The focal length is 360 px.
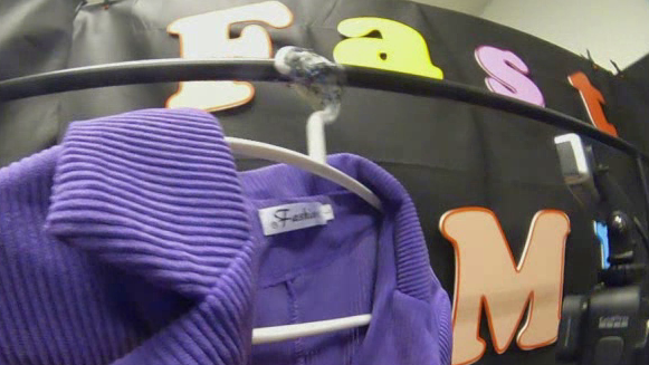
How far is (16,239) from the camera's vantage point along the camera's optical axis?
65mm

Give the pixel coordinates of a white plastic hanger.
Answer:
[322,172]

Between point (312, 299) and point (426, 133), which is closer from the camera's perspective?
point (312, 299)

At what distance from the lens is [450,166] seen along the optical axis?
61.9cm

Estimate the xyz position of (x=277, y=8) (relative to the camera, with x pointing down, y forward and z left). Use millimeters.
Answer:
(-420, 674, 65)

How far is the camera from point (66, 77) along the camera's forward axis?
168mm

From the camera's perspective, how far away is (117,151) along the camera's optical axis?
0.081 m

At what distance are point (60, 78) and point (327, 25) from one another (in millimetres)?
661

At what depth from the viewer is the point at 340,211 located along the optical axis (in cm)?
21.1

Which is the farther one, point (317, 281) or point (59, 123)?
point (59, 123)

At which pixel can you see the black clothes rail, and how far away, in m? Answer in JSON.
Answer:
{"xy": [82, 78], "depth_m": 0.173}

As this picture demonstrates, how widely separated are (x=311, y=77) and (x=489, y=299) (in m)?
0.506

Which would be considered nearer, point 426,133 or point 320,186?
point 320,186

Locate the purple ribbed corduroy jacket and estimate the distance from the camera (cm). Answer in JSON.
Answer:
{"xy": [36, 329], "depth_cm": 6.5}

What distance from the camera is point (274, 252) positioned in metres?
0.177

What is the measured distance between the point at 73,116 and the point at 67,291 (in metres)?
0.626

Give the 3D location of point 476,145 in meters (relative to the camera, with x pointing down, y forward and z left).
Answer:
(-0.091, 0.653, -0.300)

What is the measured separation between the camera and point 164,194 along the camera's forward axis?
3.29 inches

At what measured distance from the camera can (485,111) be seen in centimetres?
69.0

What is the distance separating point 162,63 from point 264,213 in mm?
120
